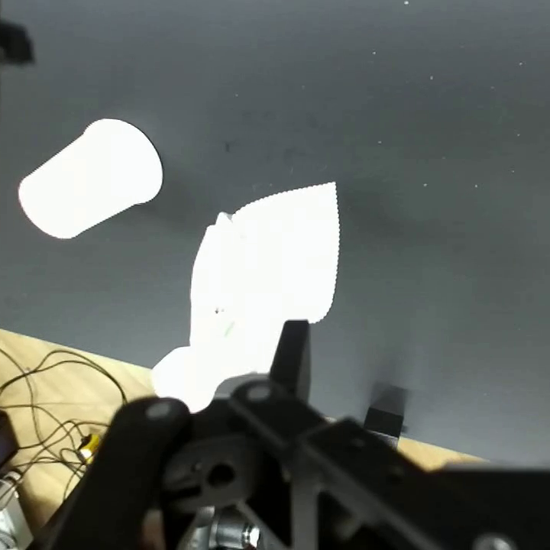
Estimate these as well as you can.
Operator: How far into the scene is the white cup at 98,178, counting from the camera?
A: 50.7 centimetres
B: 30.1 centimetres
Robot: A: 50.7 centimetres
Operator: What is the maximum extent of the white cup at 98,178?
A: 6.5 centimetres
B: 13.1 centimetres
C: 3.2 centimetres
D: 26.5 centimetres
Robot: B: 13.1 centimetres
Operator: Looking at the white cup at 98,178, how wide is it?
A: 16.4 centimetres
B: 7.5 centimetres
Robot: B: 7.5 centimetres
